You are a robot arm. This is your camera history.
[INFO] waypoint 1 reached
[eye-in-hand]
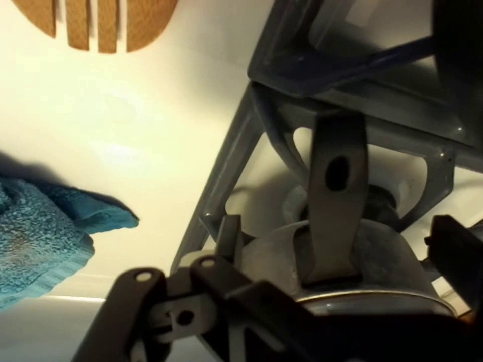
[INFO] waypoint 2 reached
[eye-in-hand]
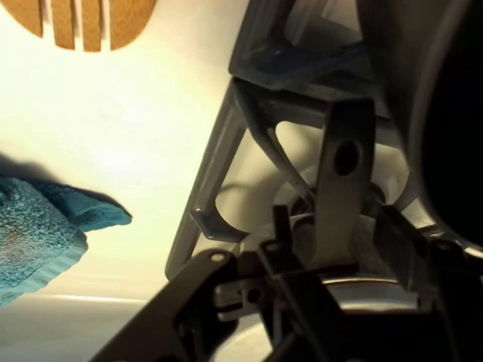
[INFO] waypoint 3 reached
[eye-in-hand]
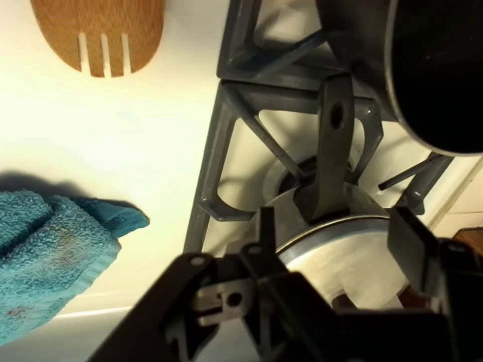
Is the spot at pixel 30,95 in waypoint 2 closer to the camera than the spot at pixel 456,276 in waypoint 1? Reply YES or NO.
NO.
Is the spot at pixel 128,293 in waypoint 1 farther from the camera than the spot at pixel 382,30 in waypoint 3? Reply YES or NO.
NO.
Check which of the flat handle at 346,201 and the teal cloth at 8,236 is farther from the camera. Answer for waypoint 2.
The teal cloth.
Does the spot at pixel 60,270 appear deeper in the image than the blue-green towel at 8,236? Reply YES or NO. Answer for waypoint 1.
YES.
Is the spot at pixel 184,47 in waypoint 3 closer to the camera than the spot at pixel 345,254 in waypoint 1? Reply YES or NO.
NO.
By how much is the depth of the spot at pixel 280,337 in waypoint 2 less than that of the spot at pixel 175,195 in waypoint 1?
6.0 inches.
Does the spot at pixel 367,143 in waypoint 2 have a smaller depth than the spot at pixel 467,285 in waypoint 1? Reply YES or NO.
NO.
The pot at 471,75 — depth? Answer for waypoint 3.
Roughly 9.5 inches.
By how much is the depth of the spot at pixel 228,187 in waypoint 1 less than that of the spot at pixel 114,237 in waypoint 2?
2.3 inches.
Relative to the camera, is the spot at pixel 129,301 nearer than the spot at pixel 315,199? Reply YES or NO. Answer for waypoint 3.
NO.
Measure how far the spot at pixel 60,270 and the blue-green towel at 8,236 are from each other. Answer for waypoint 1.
Roughly 1.9 inches.
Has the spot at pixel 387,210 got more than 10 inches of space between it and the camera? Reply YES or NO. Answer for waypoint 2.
NO.
